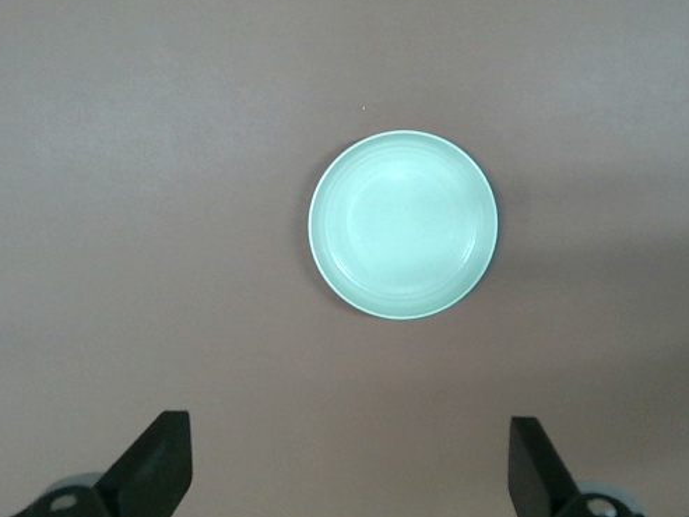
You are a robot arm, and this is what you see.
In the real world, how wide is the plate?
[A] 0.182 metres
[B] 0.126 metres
A

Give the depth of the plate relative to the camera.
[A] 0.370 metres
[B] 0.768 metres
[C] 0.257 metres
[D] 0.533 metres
D

